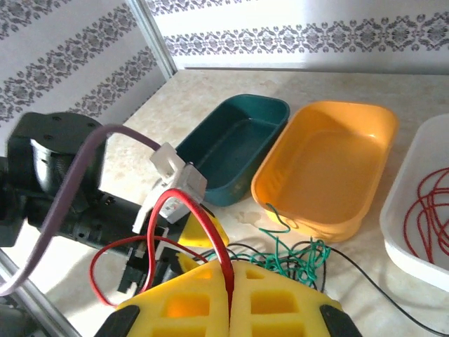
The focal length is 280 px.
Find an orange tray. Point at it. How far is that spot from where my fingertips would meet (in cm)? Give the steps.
Where the fingertips would meet: at (226, 275), depth ≈ 9.3 cm
Orange tray: at (320, 173), depth ≈ 46.7 cm
Forward = object depth − fingertip depth = 46.7 − 9.3 = 37.4 cm
Right of the fingertips ≈ 16.1 cm
Down from the fingertips ≈ -3.2 cm
Distance = √(forward² + right² + down²) = √(37.4² + 16.1² + (-3.2)²) = 40.8 cm
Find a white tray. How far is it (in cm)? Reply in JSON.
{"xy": [428, 154], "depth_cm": 41.0}
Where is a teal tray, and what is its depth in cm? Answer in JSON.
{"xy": [228, 147], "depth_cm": 58.8}
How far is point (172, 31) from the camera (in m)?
0.85
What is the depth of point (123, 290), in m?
0.26
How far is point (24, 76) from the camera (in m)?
0.65
